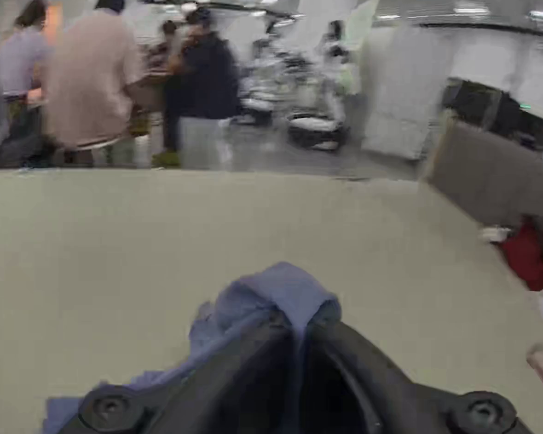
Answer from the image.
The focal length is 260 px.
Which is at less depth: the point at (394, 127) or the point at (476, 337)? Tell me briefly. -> the point at (476, 337)
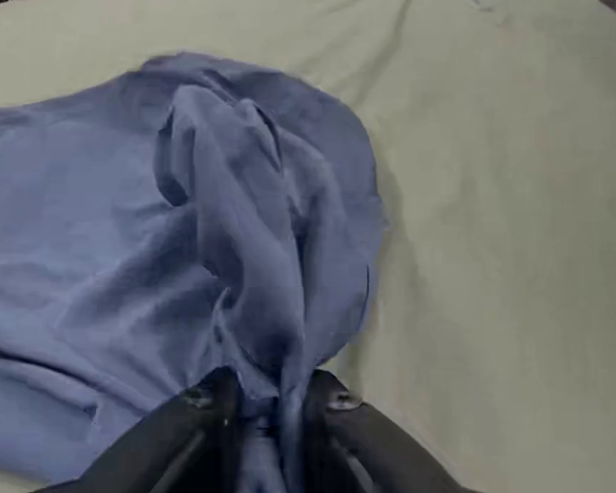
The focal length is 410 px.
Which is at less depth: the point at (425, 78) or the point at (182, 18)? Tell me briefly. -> the point at (425, 78)
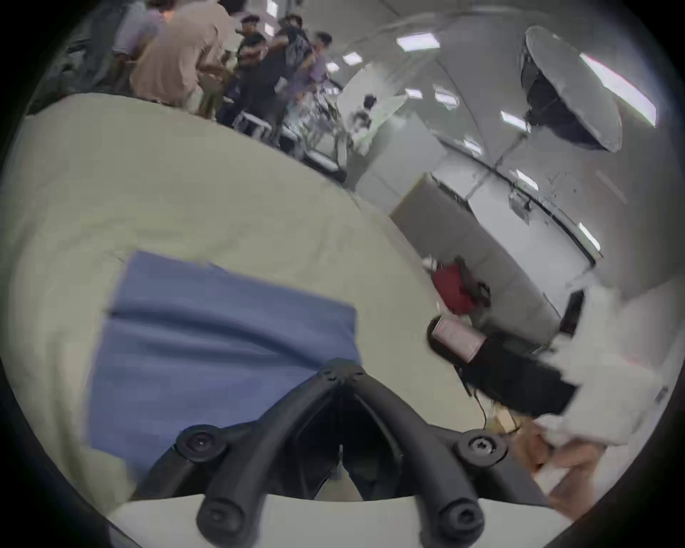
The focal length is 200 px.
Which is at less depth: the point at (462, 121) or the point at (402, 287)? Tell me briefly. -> the point at (402, 287)
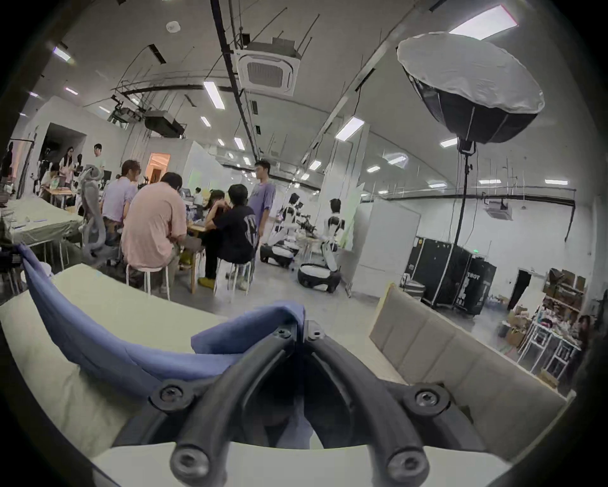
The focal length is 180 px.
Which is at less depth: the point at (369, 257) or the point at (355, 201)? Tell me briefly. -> the point at (369, 257)
